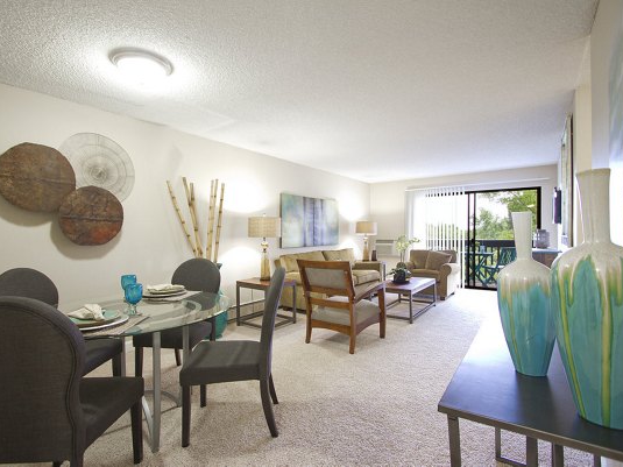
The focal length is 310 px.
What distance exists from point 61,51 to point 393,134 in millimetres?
3168

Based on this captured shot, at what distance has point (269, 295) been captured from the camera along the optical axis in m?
1.79

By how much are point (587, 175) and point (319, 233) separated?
506 cm

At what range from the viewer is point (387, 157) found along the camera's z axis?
197 inches

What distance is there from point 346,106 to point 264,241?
2210 millimetres

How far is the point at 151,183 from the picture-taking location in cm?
336

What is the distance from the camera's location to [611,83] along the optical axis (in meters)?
1.20

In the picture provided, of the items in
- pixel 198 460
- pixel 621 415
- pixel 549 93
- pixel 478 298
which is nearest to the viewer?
pixel 621 415

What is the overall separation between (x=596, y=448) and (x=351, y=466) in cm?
122

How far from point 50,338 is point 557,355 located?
5.87 feet

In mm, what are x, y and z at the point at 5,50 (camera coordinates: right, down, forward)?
(-1982, -1183, 1994)

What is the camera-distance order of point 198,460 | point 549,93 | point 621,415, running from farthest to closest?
point 549,93, point 198,460, point 621,415

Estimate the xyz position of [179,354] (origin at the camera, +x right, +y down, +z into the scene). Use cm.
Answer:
(-124, 114, 293)

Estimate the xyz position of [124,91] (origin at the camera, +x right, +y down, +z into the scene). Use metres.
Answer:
(-1.57, -1.19, 2.60)

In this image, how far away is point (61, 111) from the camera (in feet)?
8.97

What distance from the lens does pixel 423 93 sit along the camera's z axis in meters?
2.69

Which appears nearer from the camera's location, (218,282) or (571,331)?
(571,331)

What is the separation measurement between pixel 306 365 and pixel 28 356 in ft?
6.85

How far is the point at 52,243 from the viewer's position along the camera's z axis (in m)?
2.69

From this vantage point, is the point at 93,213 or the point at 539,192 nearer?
the point at 93,213

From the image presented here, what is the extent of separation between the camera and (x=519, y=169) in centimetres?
585

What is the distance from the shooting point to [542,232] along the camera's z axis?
387cm

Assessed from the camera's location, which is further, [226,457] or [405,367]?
[405,367]
